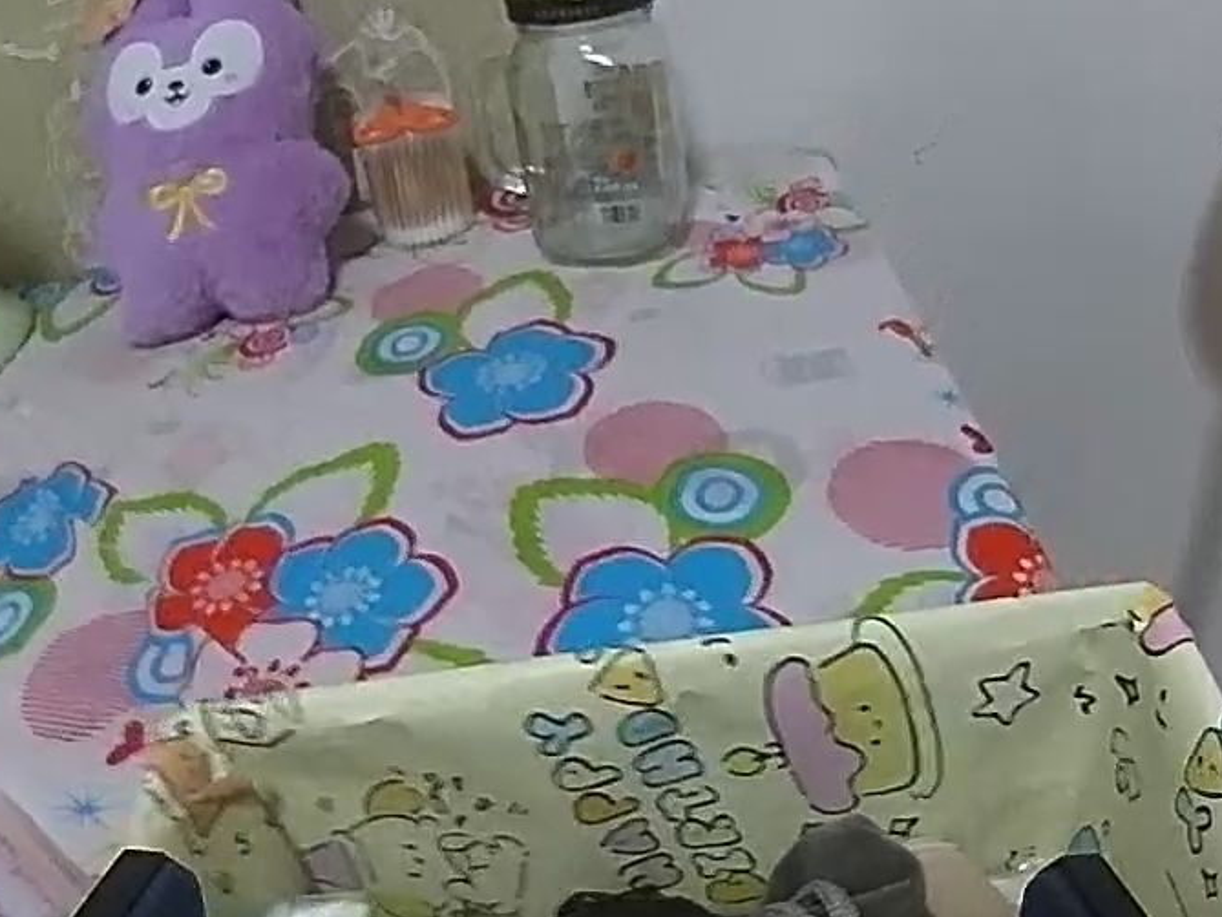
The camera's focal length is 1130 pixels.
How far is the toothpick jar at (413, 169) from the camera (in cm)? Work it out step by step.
True span ≈ 6.1 cm
Edges: (354, 175), (467, 164)
Span in pixels = √((467 - 354)² + (175 - 164)²) = 114 px
Depth = focal length · true span / span in pixels = 1130 · 6.1 / 114 = 60.5 cm
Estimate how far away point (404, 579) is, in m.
0.38
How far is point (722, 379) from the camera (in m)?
0.45
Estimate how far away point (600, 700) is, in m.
0.20
